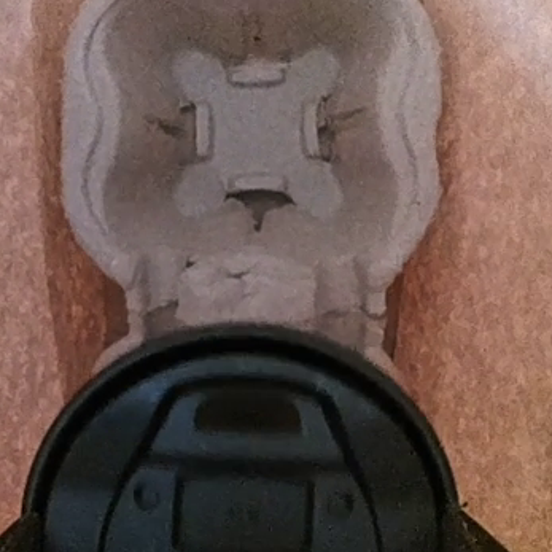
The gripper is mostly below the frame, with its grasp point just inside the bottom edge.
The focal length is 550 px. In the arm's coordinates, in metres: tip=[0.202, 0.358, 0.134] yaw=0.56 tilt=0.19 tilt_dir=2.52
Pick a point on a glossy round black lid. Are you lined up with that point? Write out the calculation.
Glossy round black lid: at (242, 490)
Spot straight below the gripper: (241, 550)
Gap right in the image ≈ 0.001 m
Gap up in the image ≈ 0.017 m
Image right, in the arm's axes = (cos(yaw), sin(yaw)) = (cos(0.56), sin(0.56)) = (0.847, 0.531)
Image up, in the arm's axes = (-sin(yaw), cos(yaw)) = (-0.531, 0.847)
Move = gap right × image right + gap up × image up = 0.001 × (0.847, 0.531) + 0.017 × (-0.531, 0.847) = (-0.008, 0.015) m
Target = tip + move = (0.202, 0.358) + (-0.008, 0.015) = (0.194, 0.373) m
Distance to move = √((-0.008)² + 0.015²) = 0.017 m
Lined up (within 0.02 m)? 0.017 < 0.02, so yes
